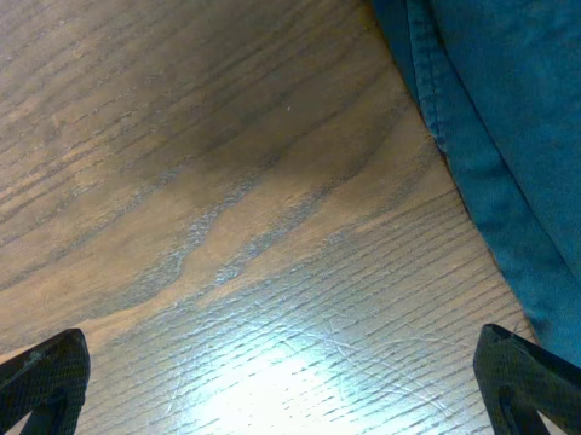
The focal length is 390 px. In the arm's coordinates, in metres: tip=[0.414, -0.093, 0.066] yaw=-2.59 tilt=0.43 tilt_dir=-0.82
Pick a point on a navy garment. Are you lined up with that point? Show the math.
Navy garment: pixel (536, 76)
Going straight down, the gripper lands at: (294, 294)
Gap right in the image: about 0.095 m
Gap up in the image: about 0.089 m
Image right, in the arm's axes = (cos(yaw), sin(yaw)) = (cos(-2.59), sin(-2.59)) = (-0.852, -0.524)
Image up, in the arm's axes = (-sin(yaw), cos(yaw)) = (0.524, -0.852)
Move = gap right * image right + gap up * image up = 0.095 * (-0.852, -0.524) + 0.089 * (0.524, -0.852) = (-0.034, -0.126) m
Goal = tip + move = (0.414, -0.093) + (-0.034, -0.126) = (0.380, -0.219) m
Distance to move = sqrt((-0.034)^2 + (-0.126)^2) = 0.131 m
Lined up (within 0.02 m)? 0.131 >= 0.02, so no
